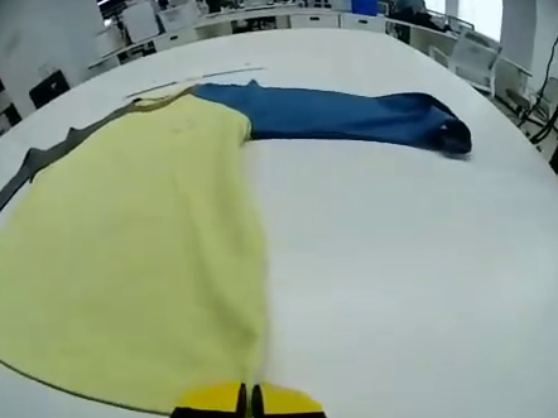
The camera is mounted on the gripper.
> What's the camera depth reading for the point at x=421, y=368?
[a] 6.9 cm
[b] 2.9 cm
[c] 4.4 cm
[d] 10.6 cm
d
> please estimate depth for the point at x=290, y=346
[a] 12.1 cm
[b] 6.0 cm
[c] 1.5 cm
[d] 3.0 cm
a
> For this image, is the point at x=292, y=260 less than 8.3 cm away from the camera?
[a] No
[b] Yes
a
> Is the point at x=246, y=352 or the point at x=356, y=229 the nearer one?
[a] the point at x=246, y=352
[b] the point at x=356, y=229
a
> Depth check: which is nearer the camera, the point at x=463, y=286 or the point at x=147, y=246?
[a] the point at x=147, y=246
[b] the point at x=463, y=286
b
